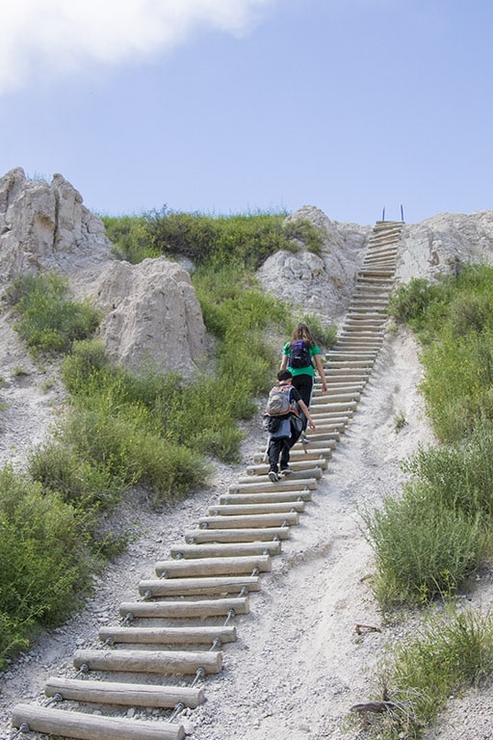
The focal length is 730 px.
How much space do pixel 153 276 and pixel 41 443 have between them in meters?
5.36

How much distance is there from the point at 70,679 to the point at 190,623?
4.09 ft

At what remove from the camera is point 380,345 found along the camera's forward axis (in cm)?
1576

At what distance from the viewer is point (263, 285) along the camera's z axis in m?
18.1

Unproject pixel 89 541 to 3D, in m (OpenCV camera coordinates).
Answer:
(-1.69, 1.84, 7.86)

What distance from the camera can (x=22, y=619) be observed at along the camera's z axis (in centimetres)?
645

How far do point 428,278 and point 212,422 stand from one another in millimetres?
8943

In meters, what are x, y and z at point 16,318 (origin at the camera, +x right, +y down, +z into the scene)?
(-4.53, -1.01, 14.63)

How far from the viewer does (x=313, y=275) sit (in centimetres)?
1874

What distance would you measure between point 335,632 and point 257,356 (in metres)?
8.43

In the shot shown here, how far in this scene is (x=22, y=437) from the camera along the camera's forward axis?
1027cm

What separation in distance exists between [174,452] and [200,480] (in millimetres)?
535

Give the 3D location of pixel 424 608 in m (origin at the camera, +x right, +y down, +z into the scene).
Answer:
(1.45, 1.95, 5.90)

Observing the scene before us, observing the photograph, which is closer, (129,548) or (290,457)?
(129,548)

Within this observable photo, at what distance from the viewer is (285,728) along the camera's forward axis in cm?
506

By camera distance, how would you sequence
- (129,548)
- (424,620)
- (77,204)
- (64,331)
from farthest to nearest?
(77,204) > (64,331) > (129,548) > (424,620)

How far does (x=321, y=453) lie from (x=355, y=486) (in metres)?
1.04

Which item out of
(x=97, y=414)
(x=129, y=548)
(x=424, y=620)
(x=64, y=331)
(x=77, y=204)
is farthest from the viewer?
(x=77, y=204)

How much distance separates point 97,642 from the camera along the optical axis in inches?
266

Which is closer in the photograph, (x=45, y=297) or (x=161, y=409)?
(x=161, y=409)

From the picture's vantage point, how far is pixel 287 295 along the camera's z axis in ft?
58.0

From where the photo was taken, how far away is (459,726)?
176 inches

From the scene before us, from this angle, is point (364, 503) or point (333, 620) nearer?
point (333, 620)
